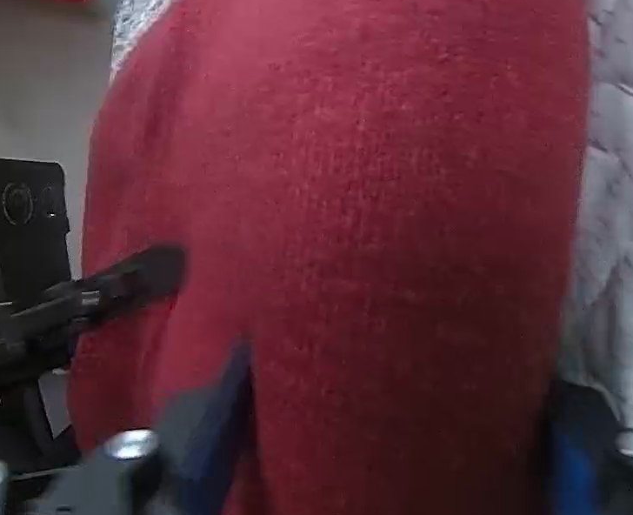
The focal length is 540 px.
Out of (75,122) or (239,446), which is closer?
(239,446)

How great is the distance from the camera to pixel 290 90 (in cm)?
9.5

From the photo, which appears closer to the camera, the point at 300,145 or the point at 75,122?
the point at 300,145

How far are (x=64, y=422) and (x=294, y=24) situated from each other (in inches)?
8.62

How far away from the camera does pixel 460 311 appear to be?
8.2 cm

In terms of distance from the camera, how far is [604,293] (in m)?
0.099

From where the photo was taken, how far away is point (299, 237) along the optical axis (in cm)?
9.0

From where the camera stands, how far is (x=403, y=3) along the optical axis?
81 mm

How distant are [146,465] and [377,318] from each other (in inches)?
1.81

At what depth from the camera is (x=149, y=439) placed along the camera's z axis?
0.087 metres

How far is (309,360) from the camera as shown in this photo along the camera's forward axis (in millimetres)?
90

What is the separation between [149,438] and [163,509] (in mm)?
14

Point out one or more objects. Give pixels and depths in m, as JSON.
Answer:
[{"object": "sweater", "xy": [371, 128], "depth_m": 0.082}]

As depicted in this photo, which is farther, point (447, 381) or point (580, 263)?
point (580, 263)

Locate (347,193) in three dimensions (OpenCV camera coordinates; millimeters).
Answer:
(5, -10, 84)

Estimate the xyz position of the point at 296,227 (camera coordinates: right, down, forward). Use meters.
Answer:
(-0.003, -0.005, 0.090)

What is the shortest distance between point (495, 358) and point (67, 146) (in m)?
2.240

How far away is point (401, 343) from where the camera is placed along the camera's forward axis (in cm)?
8.4
